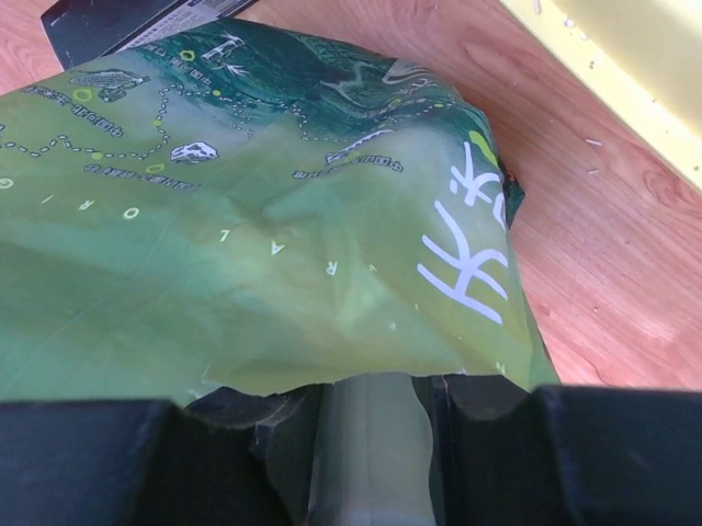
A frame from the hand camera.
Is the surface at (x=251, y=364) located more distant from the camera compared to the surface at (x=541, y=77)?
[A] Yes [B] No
B
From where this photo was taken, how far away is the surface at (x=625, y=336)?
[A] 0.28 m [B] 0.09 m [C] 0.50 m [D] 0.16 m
A
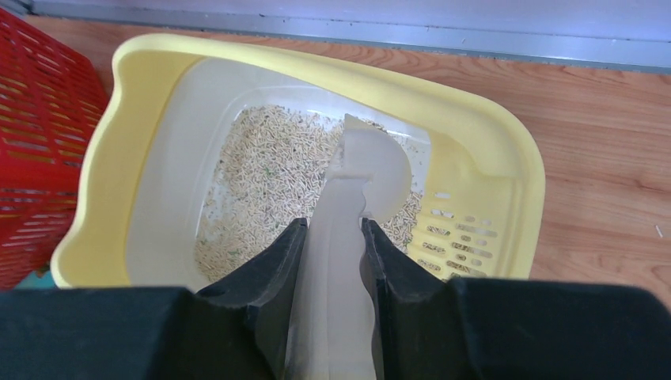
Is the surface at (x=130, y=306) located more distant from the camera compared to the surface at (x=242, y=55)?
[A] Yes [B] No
B
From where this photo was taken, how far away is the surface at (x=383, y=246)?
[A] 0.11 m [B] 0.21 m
A
